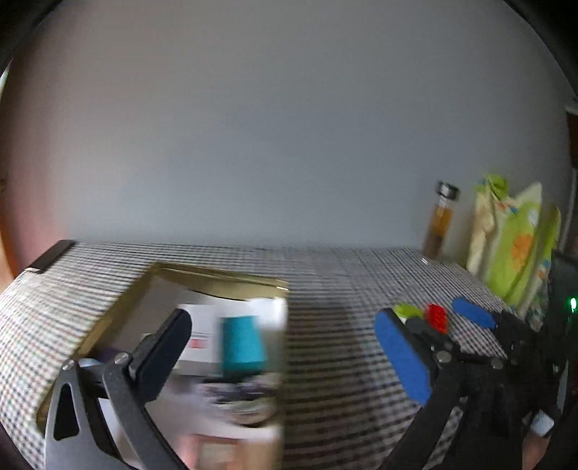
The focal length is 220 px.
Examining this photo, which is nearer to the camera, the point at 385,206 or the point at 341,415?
the point at 341,415

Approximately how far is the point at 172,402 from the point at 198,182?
405 mm

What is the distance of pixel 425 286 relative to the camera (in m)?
0.40

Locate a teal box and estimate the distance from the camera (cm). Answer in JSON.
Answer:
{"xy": [242, 344], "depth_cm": 20.1}

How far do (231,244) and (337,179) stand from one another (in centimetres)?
28.3

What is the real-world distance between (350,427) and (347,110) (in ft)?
1.77

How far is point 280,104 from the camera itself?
385 millimetres

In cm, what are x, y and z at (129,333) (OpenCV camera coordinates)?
(-18.5, 10.5, 20.5)

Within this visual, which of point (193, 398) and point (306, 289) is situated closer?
point (193, 398)

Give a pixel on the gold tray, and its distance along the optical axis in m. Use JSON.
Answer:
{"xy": [220, 277], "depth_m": 0.292}

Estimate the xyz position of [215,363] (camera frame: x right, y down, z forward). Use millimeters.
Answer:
(-58, 101, 166)

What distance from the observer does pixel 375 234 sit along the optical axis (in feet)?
1.77

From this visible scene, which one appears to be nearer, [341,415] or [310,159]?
[341,415]

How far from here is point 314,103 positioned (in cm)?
39.1

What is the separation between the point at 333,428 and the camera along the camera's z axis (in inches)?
5.97

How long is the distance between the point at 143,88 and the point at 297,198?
17.49 inches

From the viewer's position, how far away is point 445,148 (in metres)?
0.46

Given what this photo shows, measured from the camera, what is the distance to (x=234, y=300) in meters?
0.30

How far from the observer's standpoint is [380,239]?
1.805 ft
